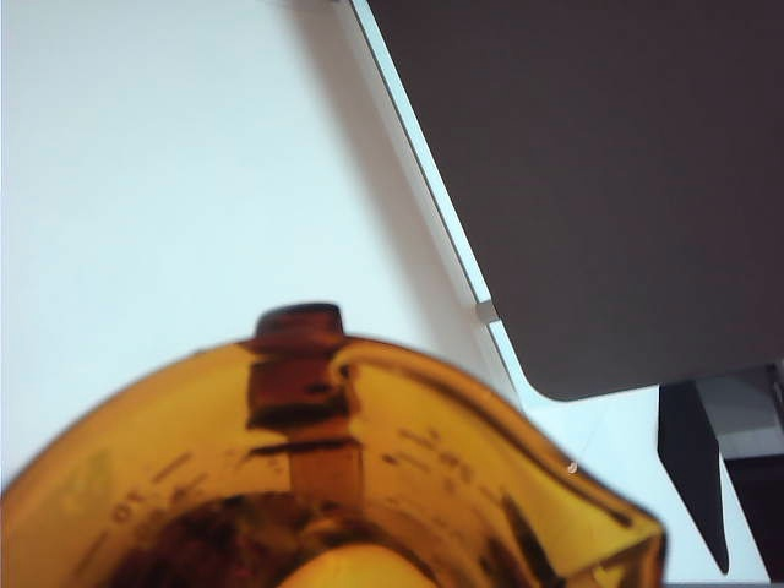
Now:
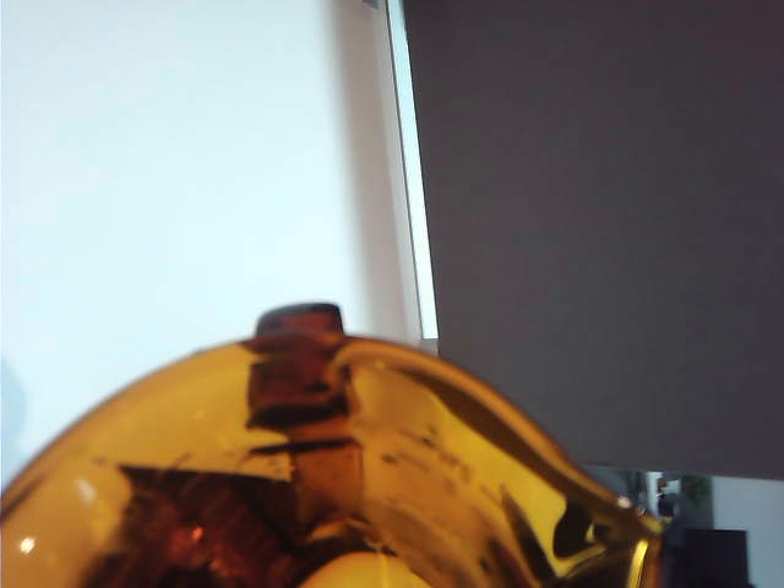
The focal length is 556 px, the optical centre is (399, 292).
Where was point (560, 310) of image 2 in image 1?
[603, 239]
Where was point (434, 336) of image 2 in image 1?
[488, 299]
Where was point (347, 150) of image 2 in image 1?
[348, 150]
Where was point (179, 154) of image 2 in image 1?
[183, 201]
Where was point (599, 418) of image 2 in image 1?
[676, 335]
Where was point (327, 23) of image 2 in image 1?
[295, 40]
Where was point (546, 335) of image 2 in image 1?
[597, 267]
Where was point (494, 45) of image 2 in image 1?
[459, 3]
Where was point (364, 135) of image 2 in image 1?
[362, 131]
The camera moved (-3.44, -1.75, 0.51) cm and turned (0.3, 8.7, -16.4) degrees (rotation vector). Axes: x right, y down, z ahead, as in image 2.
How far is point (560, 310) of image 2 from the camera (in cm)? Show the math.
In image 1: (603, 239)
Lens distortion: small
Without the rotation = (603, 239) rotated by (-0.3, -8.7, 16.4) degrees = (518, 290)
Parallax in x = 518 - 560 = -42 px
Pixels from centre = 518 - 399 = 119 px
Depth = (focal length * move right - pixels from centre * move ahead) / parallax = (556 * (-3.44) - 119 * 0.51) / (-42) = (-1912.64 - 60.69) / (-42) = -1973.33 / (-42) = 47.0 cm
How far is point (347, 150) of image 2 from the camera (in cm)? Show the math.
In image 1: (348, 150)
Lens distortion: small
Without the rotation = (348, 150) rotated by (-0.3, -8.7, 16.4) degrees = (305, 129)
Parallax in x = 305 - 347 = -42 px
Pixels from centre = 305 - 399 = -94 px
Depth = (focal length * move right - pixels from centre * move ahead) / parallax = (556 * (-3.44) - (-94) * 0.51) / (-42) = (-1912.64 - (-47.94)) / (-42) = -1864.7 / (-42) = 44.4 cm
